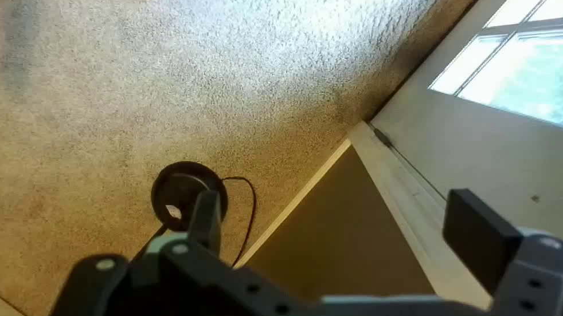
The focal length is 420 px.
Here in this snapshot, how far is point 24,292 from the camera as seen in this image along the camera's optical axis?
1275 millimetres

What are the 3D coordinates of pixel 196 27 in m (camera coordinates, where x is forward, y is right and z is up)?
(0.996, -0.203, 0.314)

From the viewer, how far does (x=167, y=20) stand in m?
0.994

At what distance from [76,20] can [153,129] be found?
1.063 feet

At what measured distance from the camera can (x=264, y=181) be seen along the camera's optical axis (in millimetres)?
1118

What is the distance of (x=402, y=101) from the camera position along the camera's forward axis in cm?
95.5

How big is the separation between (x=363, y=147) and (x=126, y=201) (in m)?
0.672

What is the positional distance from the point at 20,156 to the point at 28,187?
0.310 feet

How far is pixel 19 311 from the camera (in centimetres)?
128.8

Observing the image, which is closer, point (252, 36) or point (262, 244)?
point (252, 36)

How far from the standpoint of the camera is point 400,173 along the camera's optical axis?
0.721 metres

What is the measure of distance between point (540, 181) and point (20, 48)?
114.2 centimetres

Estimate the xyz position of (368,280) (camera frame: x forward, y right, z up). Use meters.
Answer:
(0.679, 0.137, -0.195)

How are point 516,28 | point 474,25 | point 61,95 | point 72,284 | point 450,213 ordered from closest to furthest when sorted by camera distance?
point 72,284
point 450,213
point 516,28
point 474,25
point 61,95

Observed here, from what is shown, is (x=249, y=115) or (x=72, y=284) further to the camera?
(x=249, y=115)

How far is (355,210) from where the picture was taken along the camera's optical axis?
2.854 feet

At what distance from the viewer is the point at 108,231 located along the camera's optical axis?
120.4 centimetres
